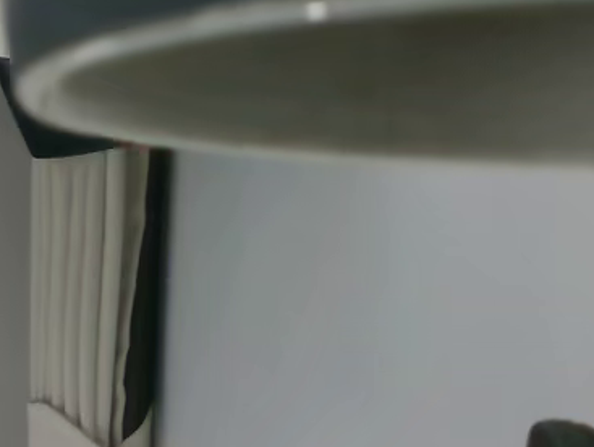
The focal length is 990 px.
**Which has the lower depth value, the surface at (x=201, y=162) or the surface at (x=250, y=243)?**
the surface at (x=250, y=243)

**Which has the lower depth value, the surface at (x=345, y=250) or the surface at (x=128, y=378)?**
the surface at (x=345, y=250)

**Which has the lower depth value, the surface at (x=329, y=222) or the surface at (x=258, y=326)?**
the surface at (x=329, y=222)

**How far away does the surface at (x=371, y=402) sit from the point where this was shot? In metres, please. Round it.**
0.64 meters

